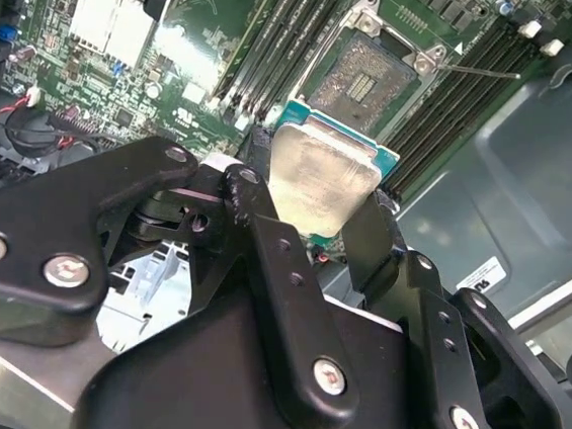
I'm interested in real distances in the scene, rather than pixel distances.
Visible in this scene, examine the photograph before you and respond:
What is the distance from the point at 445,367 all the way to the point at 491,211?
0.194 meters

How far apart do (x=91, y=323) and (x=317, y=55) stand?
0.780 ft

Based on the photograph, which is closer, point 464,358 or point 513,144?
point 464,358

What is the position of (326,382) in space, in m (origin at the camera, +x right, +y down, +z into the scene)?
(0.006, 0.025, 0.061)

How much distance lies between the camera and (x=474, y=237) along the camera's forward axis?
0.248 meters

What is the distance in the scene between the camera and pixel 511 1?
0.237 meters

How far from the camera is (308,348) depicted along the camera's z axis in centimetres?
6.5

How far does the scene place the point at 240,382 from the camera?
0.062 metres

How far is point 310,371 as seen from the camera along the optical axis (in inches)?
2.40

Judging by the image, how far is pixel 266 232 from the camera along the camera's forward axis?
0.289ft

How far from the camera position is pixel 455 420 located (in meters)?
0.067

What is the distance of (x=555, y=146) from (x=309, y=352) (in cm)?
23.1

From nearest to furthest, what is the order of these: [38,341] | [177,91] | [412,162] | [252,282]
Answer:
[38,341] → [252,282] → [177,91] → [412,162]

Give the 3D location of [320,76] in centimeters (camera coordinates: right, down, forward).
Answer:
(2.3, -9.3, 26.8)

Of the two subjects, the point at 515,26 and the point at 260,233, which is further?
the point at 515,26

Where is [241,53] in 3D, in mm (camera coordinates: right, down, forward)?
(-27, -99, 244)

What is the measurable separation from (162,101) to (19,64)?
10.0cm

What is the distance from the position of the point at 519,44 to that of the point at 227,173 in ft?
0.761

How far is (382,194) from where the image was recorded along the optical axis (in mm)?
153

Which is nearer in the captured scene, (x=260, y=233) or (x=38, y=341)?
(x=38, y=341)

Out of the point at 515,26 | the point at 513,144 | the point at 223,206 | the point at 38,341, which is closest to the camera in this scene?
the point at 38,341

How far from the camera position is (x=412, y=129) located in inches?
11.30

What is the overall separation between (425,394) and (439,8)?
0.787ft
